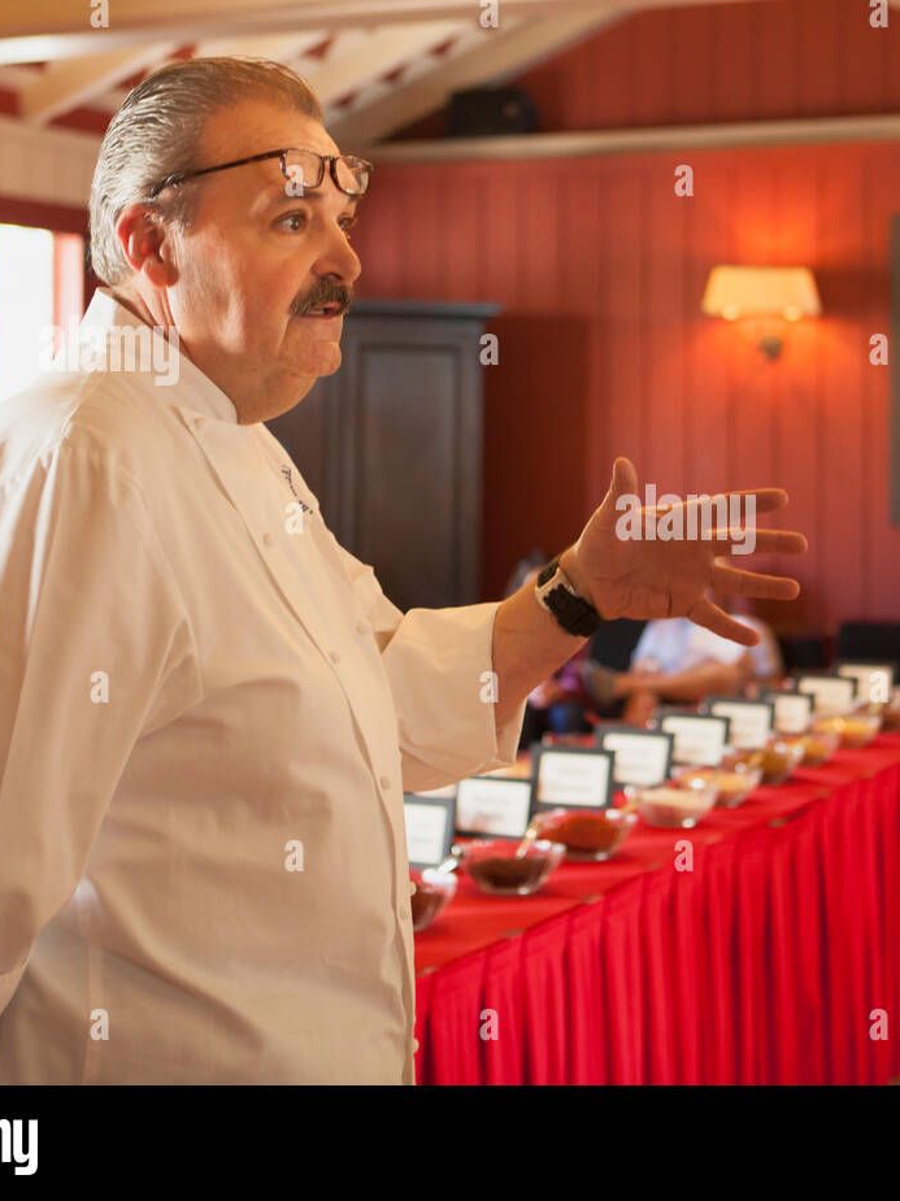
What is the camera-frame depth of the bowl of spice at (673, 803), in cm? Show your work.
Edge pixels: (631, 807), (717, 797)
True span across the line of sight ≈ 15.7 cm
Span in the image = √((717 − 631)² + (807 − 797)²) = 87 px
Focal length ≈ 1700 px
Distance from the camera = focal length × true span / span in the image = 1700 × 15.7 / 87 = 306.8 cm
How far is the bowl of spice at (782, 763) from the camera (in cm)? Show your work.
Edge pixels: (781, 737), (781, 783)
True span across the line of sight ≈ 9.7 cm
Span in the image = 783 − 737 = 46 px
Distance from the camera = focal length × true span / span in the image = 1700 × 9.7 / 46 = 358.5 cm
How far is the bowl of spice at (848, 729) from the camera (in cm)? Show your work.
Edge pixels: (814, 728), (878, 715)
True span across the line of sight ≈ 16.2 cm
Span in the image = √((878 − 814)² + (728 − 715)²) = 65 px
Distance from the camera = focal length × true span / span in the image = 1700 × 16.2 / 65 = 423.7 cm
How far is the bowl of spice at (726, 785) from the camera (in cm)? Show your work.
Edge pixels: (674, 780), (761, 772)
True span across the line of sight ≈ 17.0 cm
Span in the image = √((761 − 674)² + (780 − 772)²) = 87 px
Distance from the camera = focal length × true span / span in the image = 1700 × 17.0 / 87 = 332.2 cm
